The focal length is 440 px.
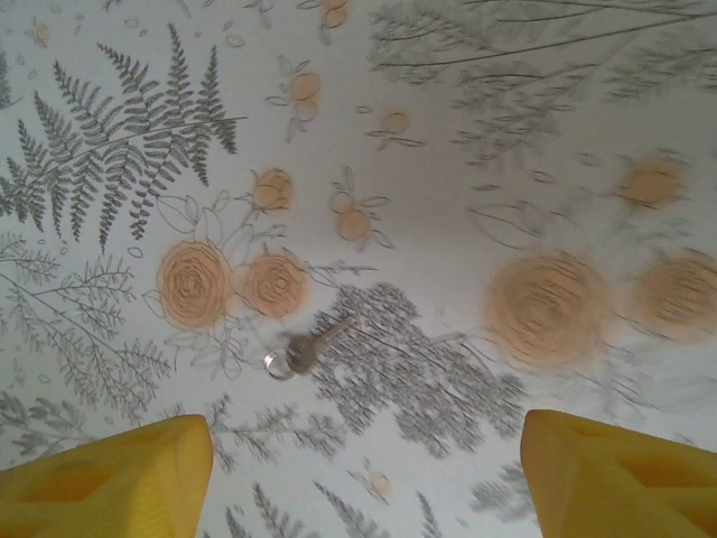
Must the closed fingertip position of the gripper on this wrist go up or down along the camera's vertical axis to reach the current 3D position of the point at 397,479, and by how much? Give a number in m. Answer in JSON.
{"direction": "down", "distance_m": 0.046}

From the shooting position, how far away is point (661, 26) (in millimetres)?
141

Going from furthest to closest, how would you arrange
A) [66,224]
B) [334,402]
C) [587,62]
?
[66,224], [334,402], [587,62]

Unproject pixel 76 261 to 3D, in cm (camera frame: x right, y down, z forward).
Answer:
(-14.4, -0.4, 21.9)

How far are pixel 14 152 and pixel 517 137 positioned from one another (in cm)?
25.5

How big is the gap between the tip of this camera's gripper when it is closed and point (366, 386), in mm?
80

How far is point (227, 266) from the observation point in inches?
7.56

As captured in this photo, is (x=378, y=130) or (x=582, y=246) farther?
(x=378, y=130)

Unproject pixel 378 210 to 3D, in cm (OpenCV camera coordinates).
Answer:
(0.6, -2.3, 17.1)

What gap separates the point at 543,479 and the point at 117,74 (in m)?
0.241

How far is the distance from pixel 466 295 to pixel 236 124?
0.121m

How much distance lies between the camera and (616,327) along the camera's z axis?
0.146 meters

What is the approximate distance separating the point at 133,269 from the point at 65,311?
0.050 m

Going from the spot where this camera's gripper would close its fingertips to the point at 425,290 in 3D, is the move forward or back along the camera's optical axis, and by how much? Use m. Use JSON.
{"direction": "forward", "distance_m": 0.072}

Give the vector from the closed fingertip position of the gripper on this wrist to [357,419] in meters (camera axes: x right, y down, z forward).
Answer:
(-0.003, 0.025, 0.081)

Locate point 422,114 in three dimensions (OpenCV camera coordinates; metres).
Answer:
(0.023, -0.058, 0.165)

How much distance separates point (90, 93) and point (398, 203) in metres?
0.169

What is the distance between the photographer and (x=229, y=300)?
192mm

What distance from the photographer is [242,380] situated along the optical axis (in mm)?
190

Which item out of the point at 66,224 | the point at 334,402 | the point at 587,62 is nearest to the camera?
the point at 587,62

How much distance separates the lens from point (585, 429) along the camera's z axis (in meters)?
0.079

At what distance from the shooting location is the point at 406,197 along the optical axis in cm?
16.7

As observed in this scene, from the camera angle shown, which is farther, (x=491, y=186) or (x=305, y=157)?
(x=305, y=157)

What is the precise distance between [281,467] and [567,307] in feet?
0.431

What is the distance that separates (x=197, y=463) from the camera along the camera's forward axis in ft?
0.289

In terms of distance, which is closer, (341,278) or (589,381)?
(589,381)

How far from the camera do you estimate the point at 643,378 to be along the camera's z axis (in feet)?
0.470
